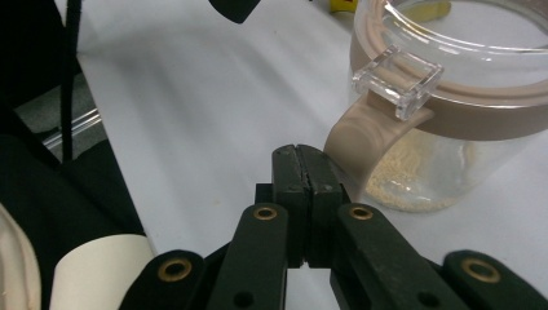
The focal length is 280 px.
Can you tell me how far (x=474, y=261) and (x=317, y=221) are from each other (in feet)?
0.111

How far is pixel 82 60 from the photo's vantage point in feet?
0.884

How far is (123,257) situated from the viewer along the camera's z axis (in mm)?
147

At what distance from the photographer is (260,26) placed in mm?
253

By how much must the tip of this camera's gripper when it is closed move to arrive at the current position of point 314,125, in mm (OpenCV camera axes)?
(19, -26, 80)

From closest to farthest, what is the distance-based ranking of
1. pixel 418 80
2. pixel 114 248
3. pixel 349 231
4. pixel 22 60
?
1. pixel 349 231
2. pixel 418 80
3. pixel 114 248
4. pixel 22 60

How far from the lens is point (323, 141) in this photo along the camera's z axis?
0.185 meters

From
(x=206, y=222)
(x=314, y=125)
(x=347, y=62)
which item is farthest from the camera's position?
(x=347, y=62)

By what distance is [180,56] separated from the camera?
0.819 ft

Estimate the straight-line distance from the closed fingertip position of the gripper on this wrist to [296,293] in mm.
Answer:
71

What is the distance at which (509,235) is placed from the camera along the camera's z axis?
0.460 feet

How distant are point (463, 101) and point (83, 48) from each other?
1.069ft

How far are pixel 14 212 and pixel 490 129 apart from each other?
0.278 meters

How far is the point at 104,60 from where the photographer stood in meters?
0.264

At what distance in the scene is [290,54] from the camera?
230 mm

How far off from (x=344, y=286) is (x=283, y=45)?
0.690 feet

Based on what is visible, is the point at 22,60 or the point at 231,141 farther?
the point at 22,60

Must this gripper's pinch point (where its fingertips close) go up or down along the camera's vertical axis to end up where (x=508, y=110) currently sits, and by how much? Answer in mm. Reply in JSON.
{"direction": "up", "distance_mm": 22}

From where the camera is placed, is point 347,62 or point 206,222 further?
point 347,62

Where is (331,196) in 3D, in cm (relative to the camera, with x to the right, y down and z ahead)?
(1.5, 1.1, 7.2)

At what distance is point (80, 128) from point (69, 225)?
3.599 feet

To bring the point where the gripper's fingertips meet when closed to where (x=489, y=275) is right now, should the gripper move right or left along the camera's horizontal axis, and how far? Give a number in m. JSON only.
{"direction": "right", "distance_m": 0.031}

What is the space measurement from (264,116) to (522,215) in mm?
159

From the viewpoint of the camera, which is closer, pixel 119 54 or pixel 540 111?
pixel 540 111

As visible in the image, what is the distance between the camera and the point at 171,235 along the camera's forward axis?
0.168 m

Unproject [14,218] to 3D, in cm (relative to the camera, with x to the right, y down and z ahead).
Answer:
(-17.6, 4.4, 19.0)

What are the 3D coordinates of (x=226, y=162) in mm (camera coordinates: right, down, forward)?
(-31, 5, 188)
